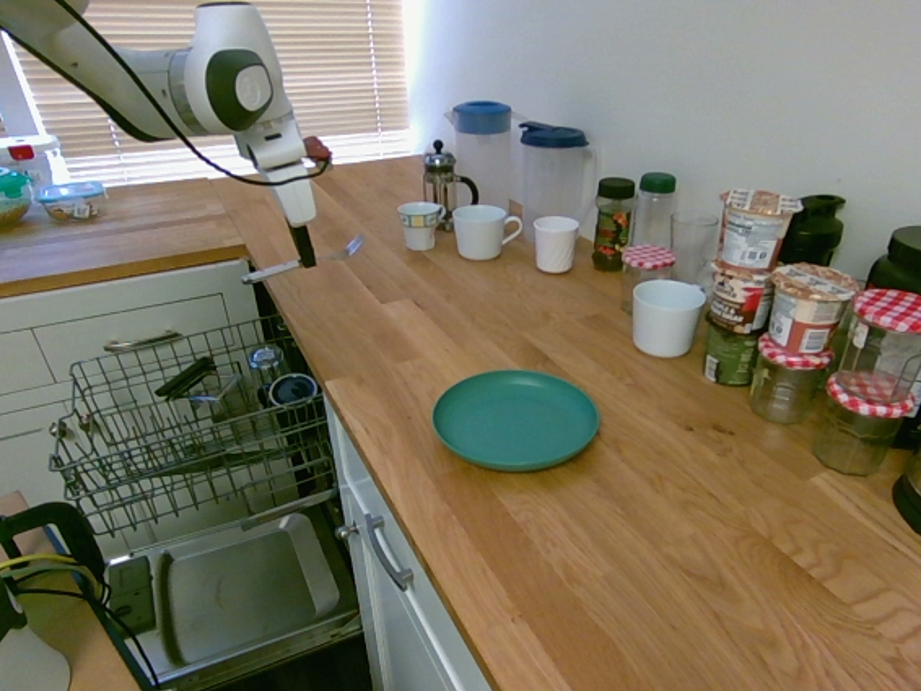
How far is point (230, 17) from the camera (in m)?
0.732
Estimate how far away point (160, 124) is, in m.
0.731
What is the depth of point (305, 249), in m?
0.951
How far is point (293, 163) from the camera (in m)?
0.816
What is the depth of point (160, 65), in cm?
70.2
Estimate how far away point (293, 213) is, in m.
0.829
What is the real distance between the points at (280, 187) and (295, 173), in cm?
2.7
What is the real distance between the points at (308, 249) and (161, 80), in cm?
29.9
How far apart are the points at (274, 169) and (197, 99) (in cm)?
12.4
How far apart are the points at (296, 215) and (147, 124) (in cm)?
19.2
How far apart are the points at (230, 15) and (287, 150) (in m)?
0.155
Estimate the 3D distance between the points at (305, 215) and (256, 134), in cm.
11.6
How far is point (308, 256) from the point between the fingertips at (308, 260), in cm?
1.7
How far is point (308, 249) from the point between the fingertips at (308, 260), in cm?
2.7
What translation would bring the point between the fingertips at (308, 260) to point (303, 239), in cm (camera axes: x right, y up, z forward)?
0.4, 2.4, -3.8
